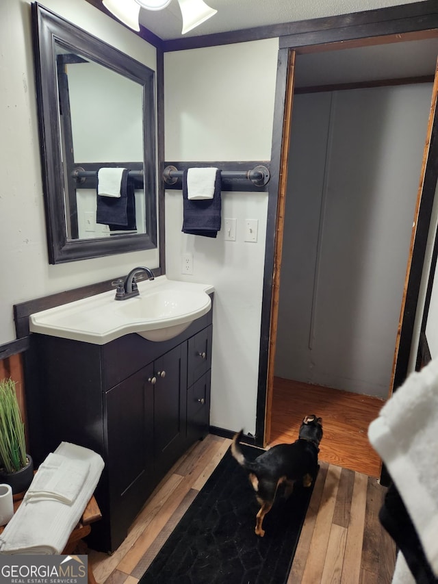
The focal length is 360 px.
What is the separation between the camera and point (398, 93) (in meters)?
2.42

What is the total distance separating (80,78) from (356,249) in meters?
2.08

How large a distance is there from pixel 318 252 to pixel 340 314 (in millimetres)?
517

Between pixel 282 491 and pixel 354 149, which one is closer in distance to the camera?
pixel 282 491

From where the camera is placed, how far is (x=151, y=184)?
6.84ft

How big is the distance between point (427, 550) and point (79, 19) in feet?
6.44

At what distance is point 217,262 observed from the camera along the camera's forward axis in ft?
7.06

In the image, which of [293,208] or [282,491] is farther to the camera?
[293,208]

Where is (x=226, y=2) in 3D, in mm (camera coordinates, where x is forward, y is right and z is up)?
(1599, 32, 1272)

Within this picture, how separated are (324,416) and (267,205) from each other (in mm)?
1555

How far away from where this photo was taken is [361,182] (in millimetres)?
2625

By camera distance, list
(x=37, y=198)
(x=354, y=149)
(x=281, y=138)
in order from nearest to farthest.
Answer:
(x=37, y=198), (x=281, y=138), (x=354, y=149)

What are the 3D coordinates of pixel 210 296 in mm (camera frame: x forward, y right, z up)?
(2152, -51, -28)

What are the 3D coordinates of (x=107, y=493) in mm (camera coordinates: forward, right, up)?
(1418, -436, -787)

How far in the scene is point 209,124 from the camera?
6.57 ft

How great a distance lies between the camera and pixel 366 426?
8.00 feet

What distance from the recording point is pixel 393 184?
8.32 feet

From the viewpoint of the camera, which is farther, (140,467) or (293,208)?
(293,208)

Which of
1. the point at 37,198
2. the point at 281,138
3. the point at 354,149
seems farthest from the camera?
the point at 354,149

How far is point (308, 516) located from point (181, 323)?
1136mm

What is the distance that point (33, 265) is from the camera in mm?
1430

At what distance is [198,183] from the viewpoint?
1.97 meters

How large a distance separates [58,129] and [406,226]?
2247mm
